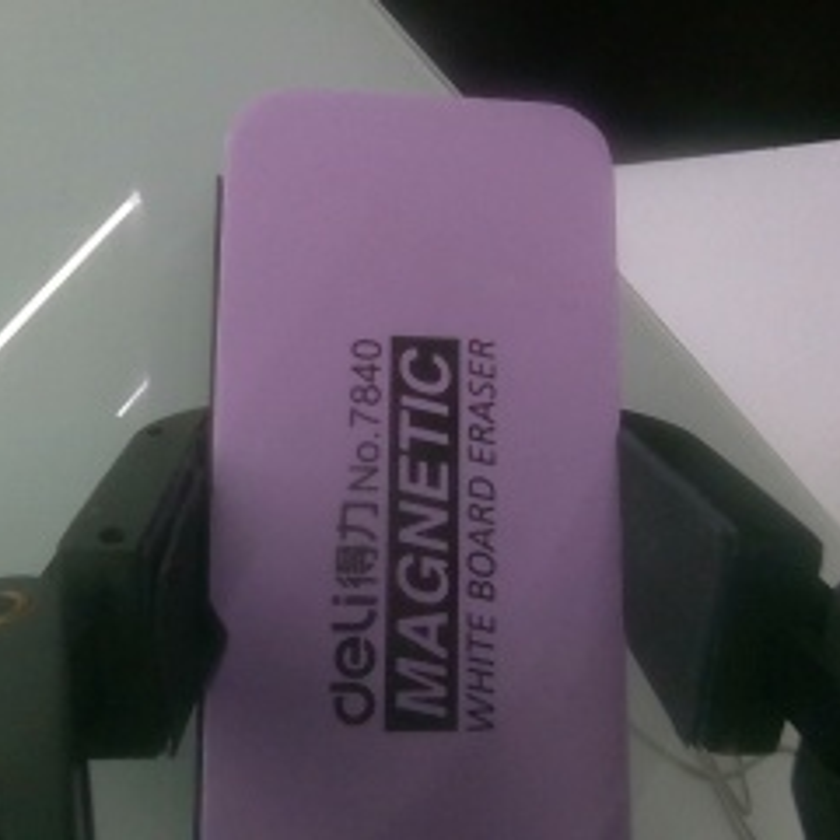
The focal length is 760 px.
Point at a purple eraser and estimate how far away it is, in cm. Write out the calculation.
Position in the image: (418, 705)
Endpoints: (215, 467), (614, 467)
Size in pixels = 614 − 215 = 399 px
True size ≈ 4.4 cm
Depth = focal length × true size ÷ size in pixels = 760 × 4.4 ÷ 399 = 8.4 cm
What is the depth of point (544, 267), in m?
0.087
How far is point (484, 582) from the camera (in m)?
0.080
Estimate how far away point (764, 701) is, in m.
0.070
